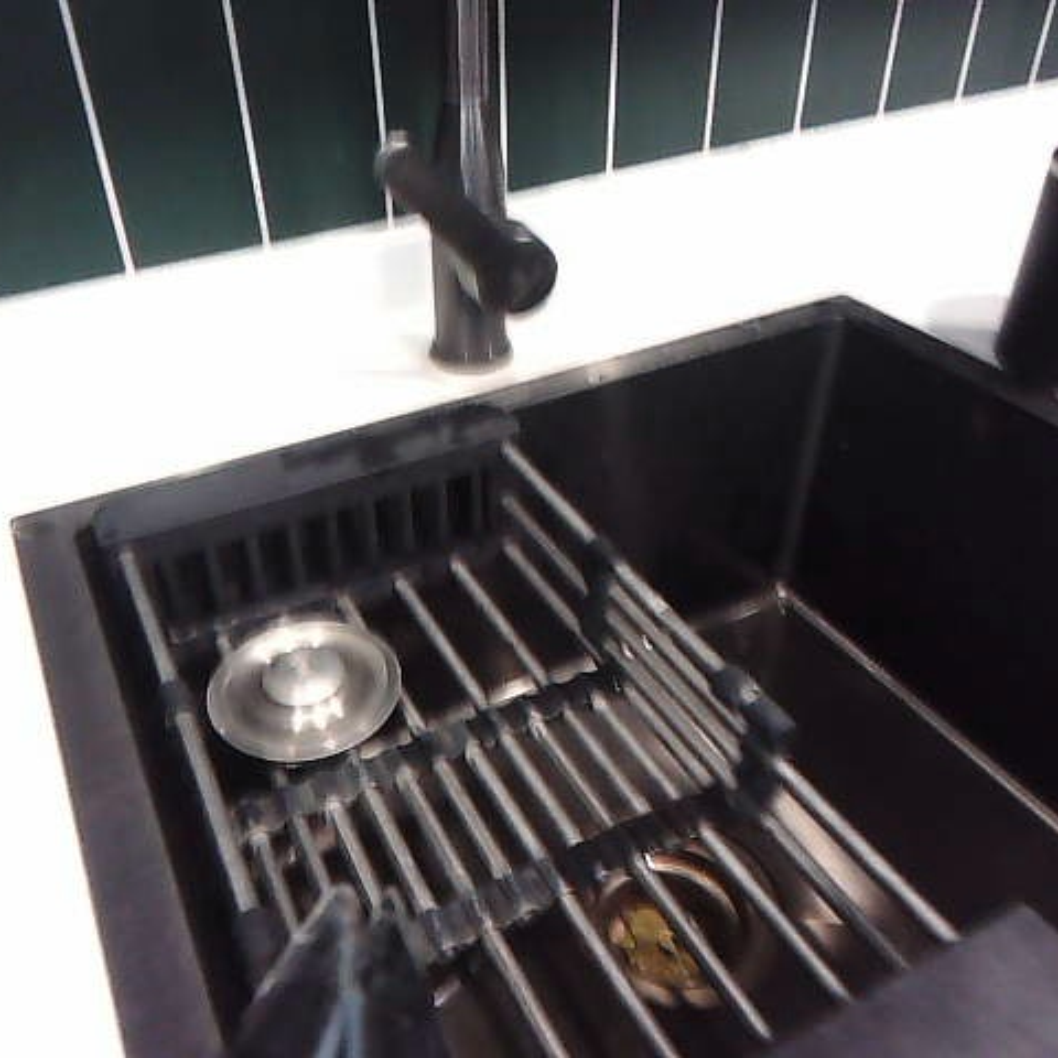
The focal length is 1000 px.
the round steel stopper lid how wide
Answer in inches. Round it. Just the number.
Answer:
3
